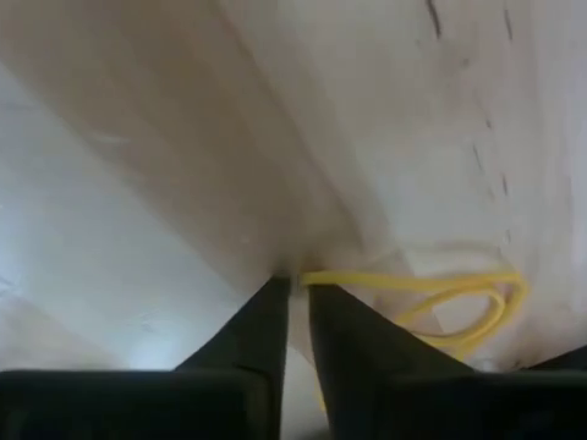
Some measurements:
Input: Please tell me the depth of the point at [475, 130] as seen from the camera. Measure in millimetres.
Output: The depth is 84 millimetres.
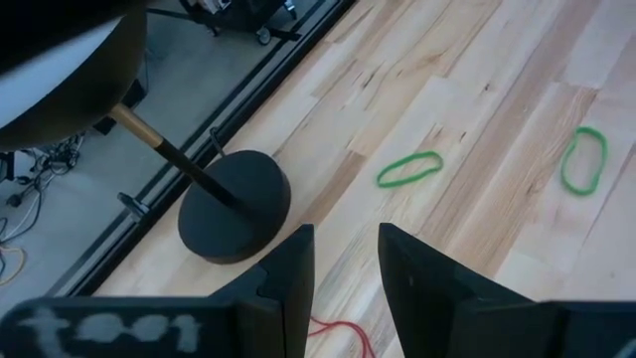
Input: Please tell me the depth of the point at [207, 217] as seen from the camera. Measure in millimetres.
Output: The depth is 402 millimetres.
